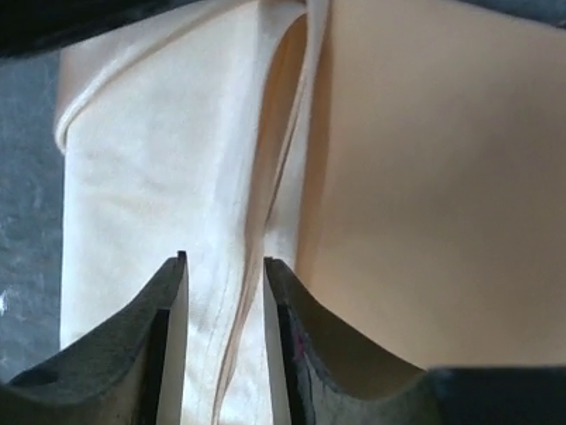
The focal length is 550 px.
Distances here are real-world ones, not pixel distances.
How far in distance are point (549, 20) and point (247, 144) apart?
0.079m

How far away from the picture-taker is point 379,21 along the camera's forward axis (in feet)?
0.460

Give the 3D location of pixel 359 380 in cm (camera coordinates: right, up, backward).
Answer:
(1.0, -2.2, -7.4)

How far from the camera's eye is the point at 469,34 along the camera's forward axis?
0.133 meters

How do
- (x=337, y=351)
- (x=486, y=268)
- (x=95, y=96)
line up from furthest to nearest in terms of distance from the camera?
1. (x=95, y=96)
2. (x=486, y=268)
3. (x=337, y=351)

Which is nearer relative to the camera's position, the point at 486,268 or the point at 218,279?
the point at 486,268

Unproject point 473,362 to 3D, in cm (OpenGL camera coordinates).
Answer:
(5.3, -4.2, -16.1)

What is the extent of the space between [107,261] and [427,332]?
11.1 cm

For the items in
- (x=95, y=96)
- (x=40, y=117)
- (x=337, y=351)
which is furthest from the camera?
(x=40, y=117)

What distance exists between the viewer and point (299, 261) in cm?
17.0

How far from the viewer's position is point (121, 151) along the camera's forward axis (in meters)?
0.177

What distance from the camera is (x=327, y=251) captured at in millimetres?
168

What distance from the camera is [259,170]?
0.518 feet

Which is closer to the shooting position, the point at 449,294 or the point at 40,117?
the point at 449,294

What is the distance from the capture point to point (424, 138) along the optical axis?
0.477 ft

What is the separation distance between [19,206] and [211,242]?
0.100 m

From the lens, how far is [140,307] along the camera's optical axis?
0.106m

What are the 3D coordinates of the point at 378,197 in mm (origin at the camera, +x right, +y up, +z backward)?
(26, 4, -156)

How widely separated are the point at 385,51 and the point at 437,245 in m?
0.054

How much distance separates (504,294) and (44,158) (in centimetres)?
16.6

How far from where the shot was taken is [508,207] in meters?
0.143

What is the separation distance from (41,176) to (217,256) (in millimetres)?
87

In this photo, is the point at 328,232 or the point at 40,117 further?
the point at 40,117
